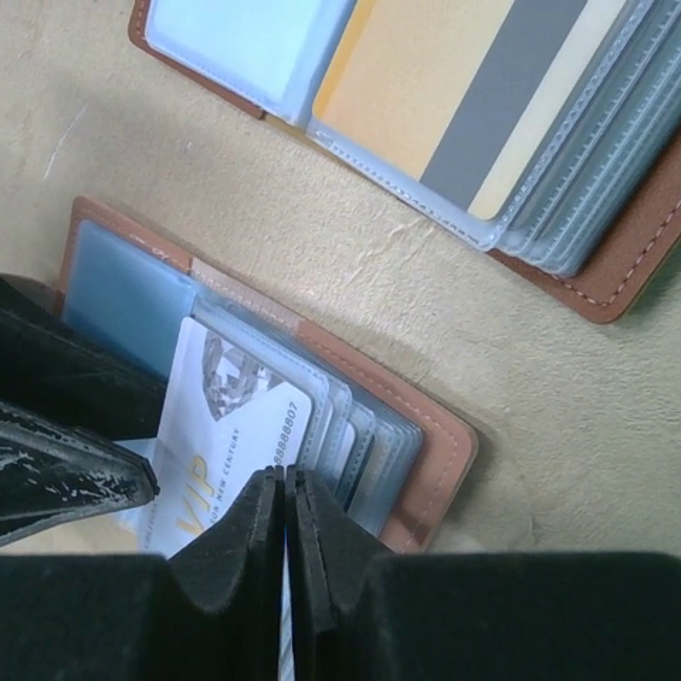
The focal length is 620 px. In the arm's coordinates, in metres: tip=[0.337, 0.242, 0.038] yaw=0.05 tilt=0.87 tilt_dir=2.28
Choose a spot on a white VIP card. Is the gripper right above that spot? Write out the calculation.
White VIP card: at (236, 410)
Going straight down, the gripper lands at: (299, 452)
Error right in the image ~ -0.023 m
Error up in the image ~ 0.006 m
Image right, in the arm's axes = (cos(yaw), sin(yaw)) = (cos(0.05), sin(0.05)) = (0.999, 0.050)
Image up, in the arm's axes = (-sin(yaw), cos(yaw)) = (-0.050, 0.999)
Move = error right * image right + error up * image up = -0.023 * (0.999, 0.050) + 0.006 * (-0.050, 0.999) = (-0.023, 0.005) m
New position = tip + move = (0.337, 0.242) + (-0.023, 0.005) = (0.314, 0.247) m
Distance to move = sqrt((-0.023)**2 + 0.005**2) = 0.024 m
Lined up (within 0.02 m)? 0.024 >= 0.02, so no
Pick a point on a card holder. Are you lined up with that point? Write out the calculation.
Card holder: at (131, 291)
Going straight down, the gripper lands at: (299, 452)
Error right in the image ~ -0.075 m
Error up in the image ~ 0.036 m
Image right, in the arm's axes = (cos(yaw), sin(yaw)) = (cos(0.05), sin(0.05)) = (0.999, 0.050)
Image up, in the arm's axes = (-sin(yaw), cos(yaw)) = (-0.050, 0.999)
Move = error right * image right + error up * image up = -0.075 * (0.999, 0.050) + 0.036 * (-0.050, 0.999) = (-0.077, 0.032) m
New position = tip + move = (0.337, 0.242) + (-0.077, 0.032) = (0.260, 0.274) m
Distance to move = sqrt((-0.077)**2 + 0.032**2) = 0.083 m
Lined up (within 0.02 m)? 0.083 >= 0.02, so no
